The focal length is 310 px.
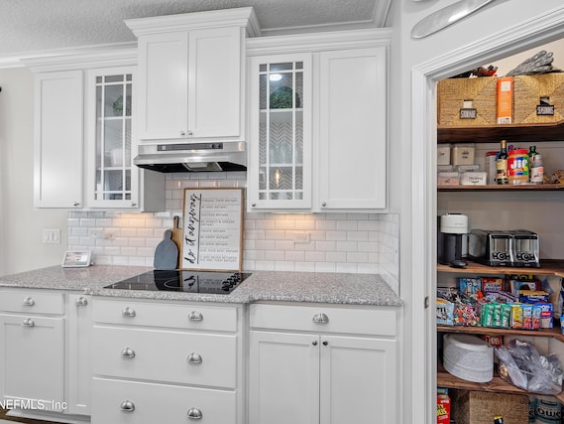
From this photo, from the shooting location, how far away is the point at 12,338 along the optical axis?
1.97 meters

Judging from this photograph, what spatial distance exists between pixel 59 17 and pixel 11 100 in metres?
1.06

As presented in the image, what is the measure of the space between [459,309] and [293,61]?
1795 millimetres

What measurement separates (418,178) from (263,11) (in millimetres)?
1516

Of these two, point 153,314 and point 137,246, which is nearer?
point 153,314

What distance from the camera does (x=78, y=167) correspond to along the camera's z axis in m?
2.20

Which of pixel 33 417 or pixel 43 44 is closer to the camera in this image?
pixel 33 417

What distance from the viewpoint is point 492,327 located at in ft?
5.95

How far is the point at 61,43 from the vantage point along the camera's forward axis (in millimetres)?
2445

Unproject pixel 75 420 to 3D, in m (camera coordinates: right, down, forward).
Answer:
(-1.33, 1.34, 2.00)

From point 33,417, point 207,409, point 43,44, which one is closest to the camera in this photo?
point 207,409

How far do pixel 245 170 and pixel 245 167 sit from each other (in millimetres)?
180

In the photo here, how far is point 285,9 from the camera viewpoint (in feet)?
6.82

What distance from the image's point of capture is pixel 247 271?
2.36 meters

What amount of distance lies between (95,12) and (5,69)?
1312mm

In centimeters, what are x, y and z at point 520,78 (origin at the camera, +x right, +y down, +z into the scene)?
(133, -74, 178)

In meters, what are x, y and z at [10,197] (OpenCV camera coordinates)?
(-2.35, -0.13, 2.67)

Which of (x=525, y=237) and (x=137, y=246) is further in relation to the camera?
(x=137, y=246)

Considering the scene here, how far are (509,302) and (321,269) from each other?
1133mm

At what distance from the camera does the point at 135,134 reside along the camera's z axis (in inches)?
82.3

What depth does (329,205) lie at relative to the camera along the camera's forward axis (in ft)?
6.50

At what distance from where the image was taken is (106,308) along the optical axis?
5.95ft

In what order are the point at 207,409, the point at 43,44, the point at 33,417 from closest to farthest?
the point at 207,409 → the point at 33,417 → the point at 43,44
